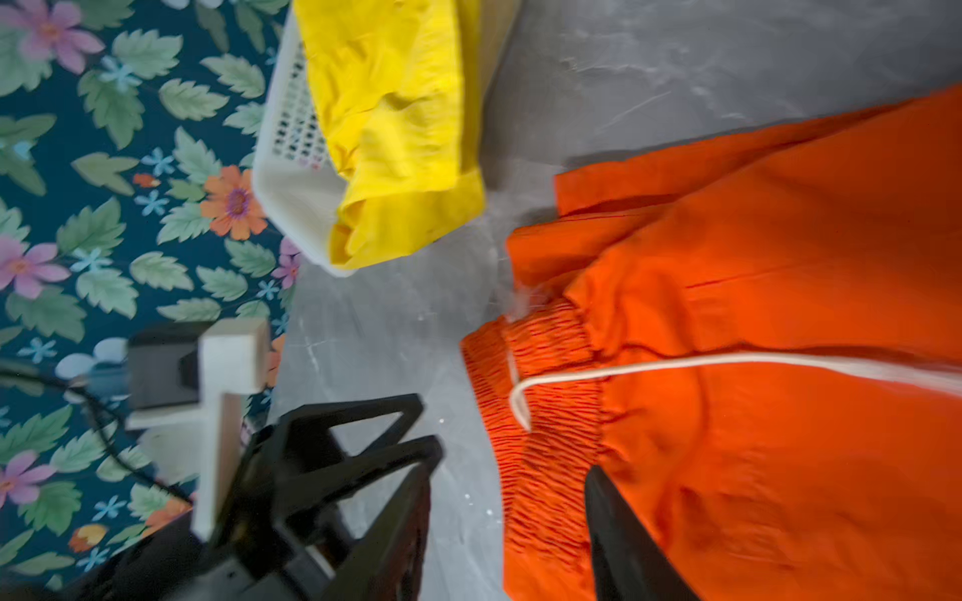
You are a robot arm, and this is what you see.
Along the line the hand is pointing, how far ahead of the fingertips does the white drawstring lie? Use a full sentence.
The forward offset of the white drawstring from the gripper's fingertips along the gripper's pointing direction is 6.8 centimetres.

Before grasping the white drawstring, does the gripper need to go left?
No.

